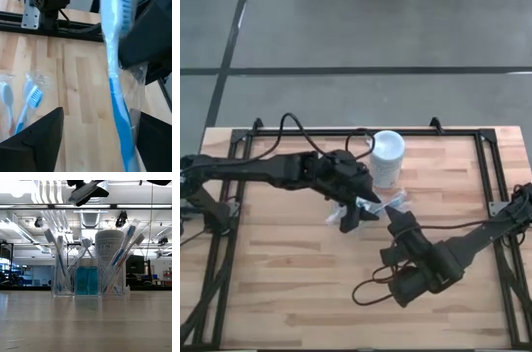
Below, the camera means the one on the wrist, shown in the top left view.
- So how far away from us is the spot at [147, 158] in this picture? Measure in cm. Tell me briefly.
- Approximately 8.4 centimetres.
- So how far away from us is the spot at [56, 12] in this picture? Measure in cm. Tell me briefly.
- Approximately 45.6 centimetres.
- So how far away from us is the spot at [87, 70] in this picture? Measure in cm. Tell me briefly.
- Approximately 46.4 centimetres.
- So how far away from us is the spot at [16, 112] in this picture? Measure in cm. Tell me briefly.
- Approximately 34.3 centimetres.
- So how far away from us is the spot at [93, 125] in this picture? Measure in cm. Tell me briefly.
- Approximately 37.2 centimetres.
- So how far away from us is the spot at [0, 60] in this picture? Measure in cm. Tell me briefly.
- Approximately 40.6 centimetres.
